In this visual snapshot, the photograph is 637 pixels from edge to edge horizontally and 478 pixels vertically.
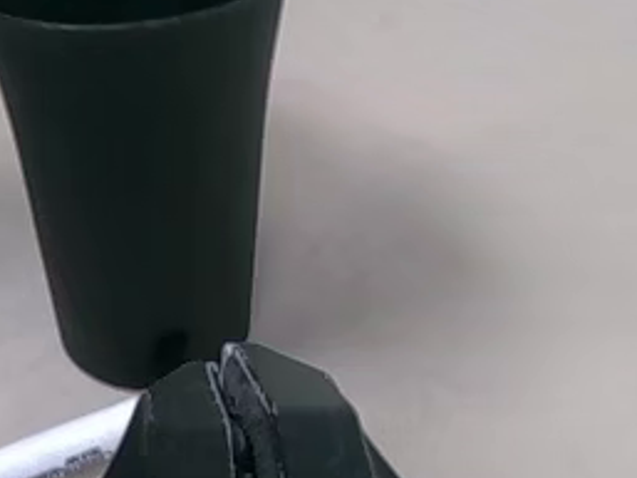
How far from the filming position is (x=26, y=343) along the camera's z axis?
29.8 cm

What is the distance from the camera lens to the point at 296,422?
2.98 inches

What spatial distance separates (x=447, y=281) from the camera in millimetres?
333

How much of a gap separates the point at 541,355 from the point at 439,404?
0.039 meters

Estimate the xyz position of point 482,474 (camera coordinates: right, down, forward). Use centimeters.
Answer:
(4.1, 6.0, 25.8)

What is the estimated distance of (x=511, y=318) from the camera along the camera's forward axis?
1.039ft

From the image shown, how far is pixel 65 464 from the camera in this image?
248mm

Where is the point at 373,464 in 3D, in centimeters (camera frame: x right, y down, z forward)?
(0.4, 1.7, 7.3)

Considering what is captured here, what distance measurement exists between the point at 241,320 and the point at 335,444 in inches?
8.83

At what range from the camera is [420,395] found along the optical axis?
283 millimetres

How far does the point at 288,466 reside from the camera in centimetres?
7.0

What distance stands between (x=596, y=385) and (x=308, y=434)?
0.753 ft

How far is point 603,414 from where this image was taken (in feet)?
0.915

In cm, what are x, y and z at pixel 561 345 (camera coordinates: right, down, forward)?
(7.0, 3.2, 30.5)

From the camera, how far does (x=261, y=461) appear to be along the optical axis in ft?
0.236
